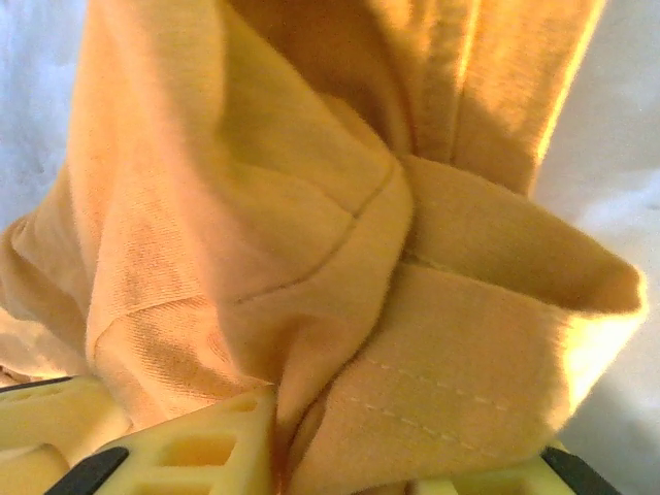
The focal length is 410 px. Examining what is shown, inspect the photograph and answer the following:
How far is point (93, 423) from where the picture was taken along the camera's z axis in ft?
0.471

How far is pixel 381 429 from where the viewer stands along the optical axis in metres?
0.060

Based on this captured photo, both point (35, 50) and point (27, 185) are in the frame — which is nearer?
point (35, 50)

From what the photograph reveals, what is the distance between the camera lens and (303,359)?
0.242ft

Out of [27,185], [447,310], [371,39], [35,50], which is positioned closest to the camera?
[447,310]

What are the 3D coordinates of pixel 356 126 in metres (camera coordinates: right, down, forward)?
(0.006, -0.027, 0.087)

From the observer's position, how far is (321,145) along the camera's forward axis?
79mm

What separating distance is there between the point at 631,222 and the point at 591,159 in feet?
0.039

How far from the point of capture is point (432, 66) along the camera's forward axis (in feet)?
0.266

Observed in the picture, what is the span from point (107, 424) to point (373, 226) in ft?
0.428

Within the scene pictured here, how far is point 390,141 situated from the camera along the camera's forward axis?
0.089m

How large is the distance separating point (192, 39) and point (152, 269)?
5.3 centimetres

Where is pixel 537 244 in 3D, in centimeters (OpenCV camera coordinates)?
(3.6, -0.1, 7.0)

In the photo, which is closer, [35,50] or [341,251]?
[341,251]

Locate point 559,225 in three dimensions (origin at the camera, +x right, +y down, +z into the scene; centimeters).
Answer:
(4.0, -0.5, 7.1)

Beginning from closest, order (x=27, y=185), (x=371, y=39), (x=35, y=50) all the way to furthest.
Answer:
1. (x=371, y=39)
2. (x=35, y=50)
3. (x=27, y=185)

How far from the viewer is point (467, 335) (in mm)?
62

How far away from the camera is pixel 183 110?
0.077m

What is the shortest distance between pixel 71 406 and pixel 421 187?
0.144 meters

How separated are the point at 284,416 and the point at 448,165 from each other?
0.060m

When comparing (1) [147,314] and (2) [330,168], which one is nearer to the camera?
(2) [330,168]

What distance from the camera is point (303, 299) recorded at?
0.232 feet

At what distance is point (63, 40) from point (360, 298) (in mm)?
174
